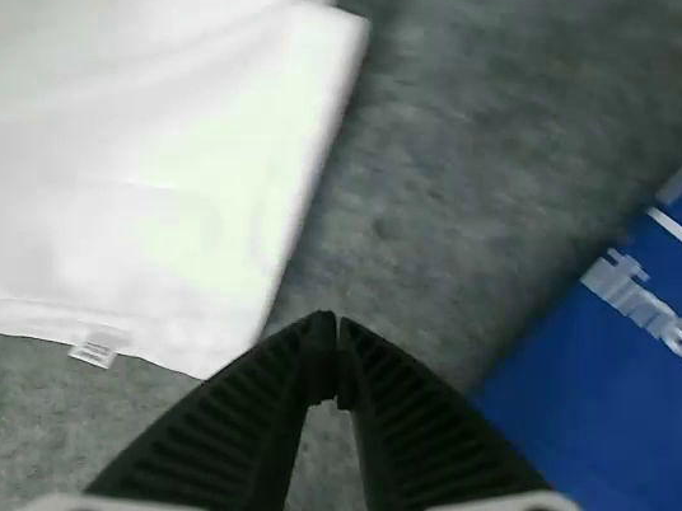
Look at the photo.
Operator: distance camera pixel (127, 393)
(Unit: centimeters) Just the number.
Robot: 24.9
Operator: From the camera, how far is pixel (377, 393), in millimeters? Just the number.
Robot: 105
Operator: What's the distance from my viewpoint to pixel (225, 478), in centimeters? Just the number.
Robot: 8.5
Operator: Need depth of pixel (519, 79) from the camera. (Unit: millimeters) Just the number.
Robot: 201
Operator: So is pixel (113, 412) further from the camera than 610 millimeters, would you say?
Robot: no
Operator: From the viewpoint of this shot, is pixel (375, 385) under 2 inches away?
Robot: no
